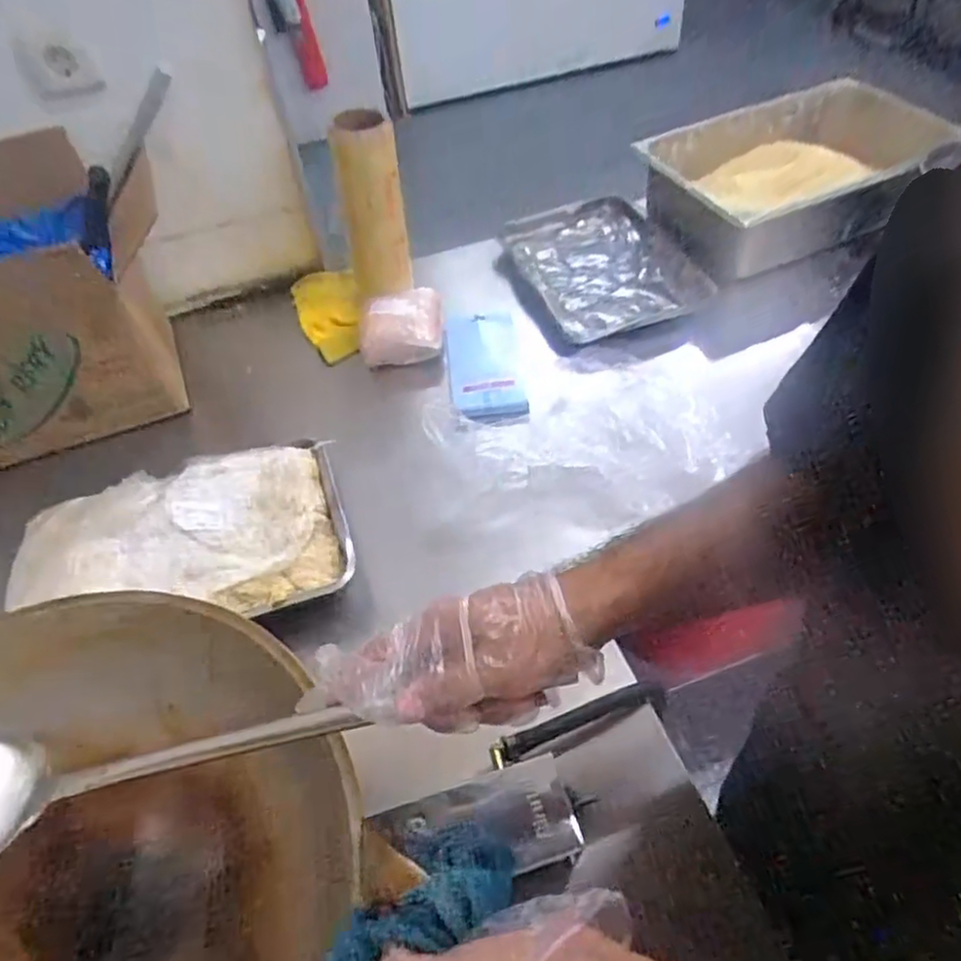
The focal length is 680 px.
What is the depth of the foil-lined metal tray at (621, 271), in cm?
119.7
